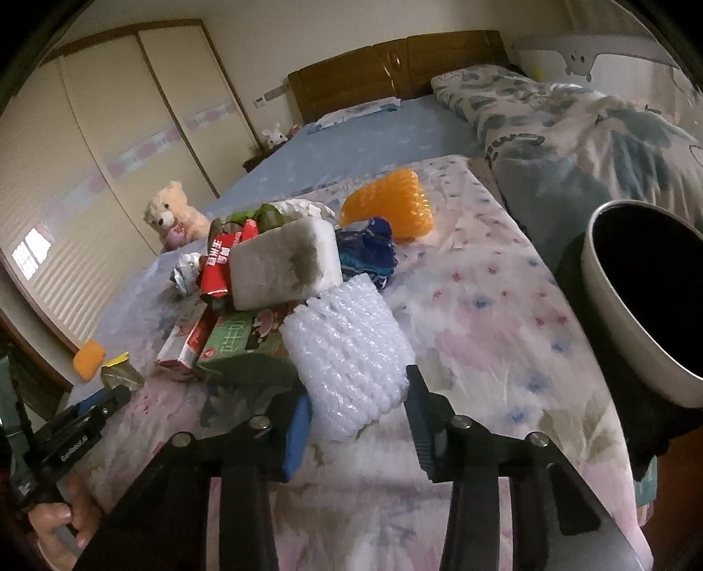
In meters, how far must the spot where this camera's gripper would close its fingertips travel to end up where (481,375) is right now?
0.065

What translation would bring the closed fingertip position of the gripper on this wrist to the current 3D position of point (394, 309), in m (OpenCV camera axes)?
(0.024, -0.031, 0.055)

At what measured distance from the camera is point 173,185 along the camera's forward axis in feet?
1.681

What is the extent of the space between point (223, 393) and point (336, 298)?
0.135m

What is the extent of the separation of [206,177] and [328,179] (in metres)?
1.580

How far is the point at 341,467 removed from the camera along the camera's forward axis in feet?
0.394

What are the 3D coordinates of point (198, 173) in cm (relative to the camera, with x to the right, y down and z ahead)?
(-119.2, -96.1, 160.7)

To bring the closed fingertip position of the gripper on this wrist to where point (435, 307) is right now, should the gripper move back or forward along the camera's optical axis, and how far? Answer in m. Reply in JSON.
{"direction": "forward", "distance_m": 0.044}

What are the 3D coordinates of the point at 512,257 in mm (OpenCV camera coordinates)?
(116, -33, 177)

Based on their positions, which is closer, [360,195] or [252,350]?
[252,350]

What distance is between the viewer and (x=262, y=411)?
161 mm

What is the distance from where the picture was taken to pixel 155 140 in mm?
1201

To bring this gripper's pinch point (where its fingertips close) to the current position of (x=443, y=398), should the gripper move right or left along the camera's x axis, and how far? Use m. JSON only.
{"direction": "right", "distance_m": 0.031}

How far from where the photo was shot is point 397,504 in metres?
0.098

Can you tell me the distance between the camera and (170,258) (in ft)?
1.654

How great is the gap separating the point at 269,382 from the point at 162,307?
308mm

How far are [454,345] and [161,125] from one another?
85.94 inches

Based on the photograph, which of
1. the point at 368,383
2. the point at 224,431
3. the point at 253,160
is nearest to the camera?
the point at 368,383

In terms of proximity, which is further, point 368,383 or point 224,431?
point 224,431

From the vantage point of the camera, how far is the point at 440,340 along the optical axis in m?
0.154

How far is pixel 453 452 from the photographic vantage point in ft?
0.224

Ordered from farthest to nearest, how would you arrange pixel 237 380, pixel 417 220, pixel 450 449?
pixel 417 220
pixel 237 380
pixel 450 449

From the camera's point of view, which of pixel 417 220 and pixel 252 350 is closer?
pixel 252 350

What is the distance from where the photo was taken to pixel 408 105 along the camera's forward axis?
1.397 metres

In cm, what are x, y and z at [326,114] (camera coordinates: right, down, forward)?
(-24.7, -149.6, 178.1)

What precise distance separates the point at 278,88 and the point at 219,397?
257.8 cm

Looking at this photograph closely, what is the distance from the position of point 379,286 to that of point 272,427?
0.134 meters
